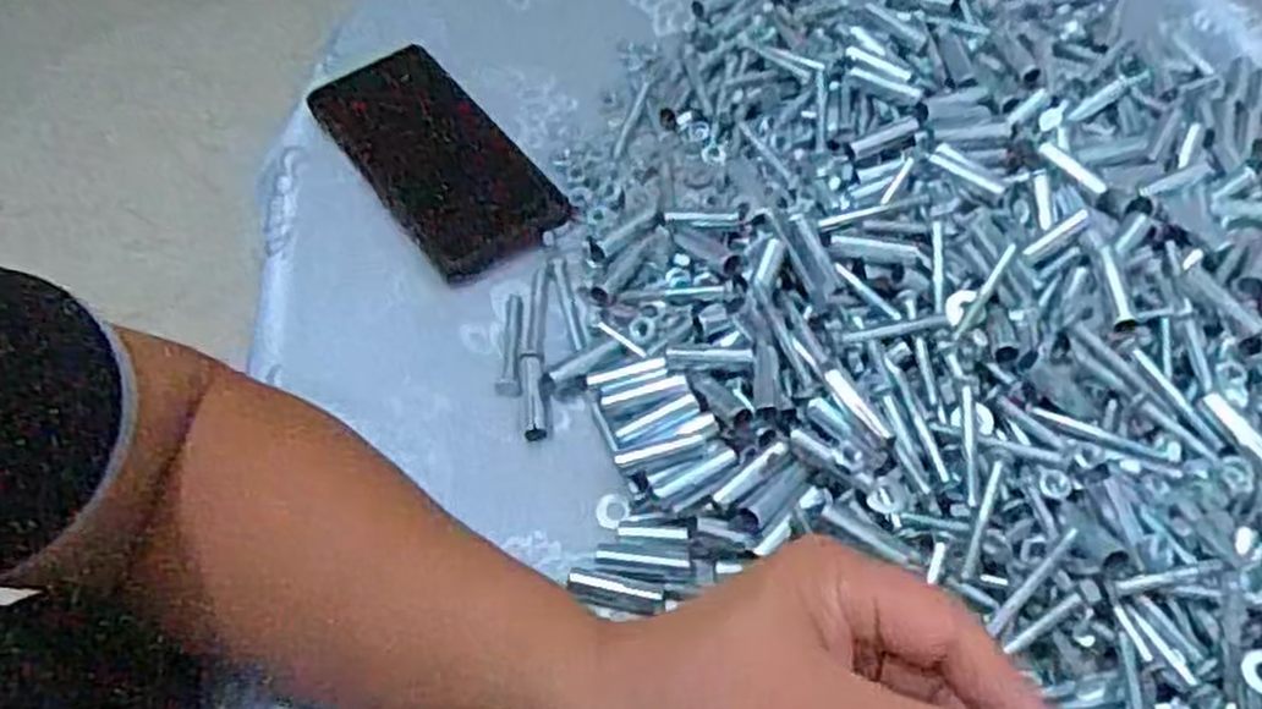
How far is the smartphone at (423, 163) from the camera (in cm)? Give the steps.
Edges: (360, 67), (517, 254)
Real span across the line of sight: about 13.2 cm
Span in the image = sqrt((517 - 360)^2 + (254 - 67)^2) = 244 px
Focal length: about 980 px
Distance = focal length * real span / span in the image = 980 * 13.2 / 244 = 53.0 cm
